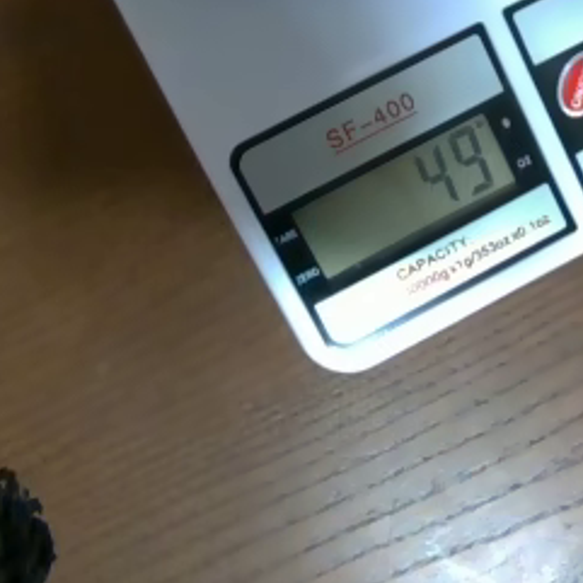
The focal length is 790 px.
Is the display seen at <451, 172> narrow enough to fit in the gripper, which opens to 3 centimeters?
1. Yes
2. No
1
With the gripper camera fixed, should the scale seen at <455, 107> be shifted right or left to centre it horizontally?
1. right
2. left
2
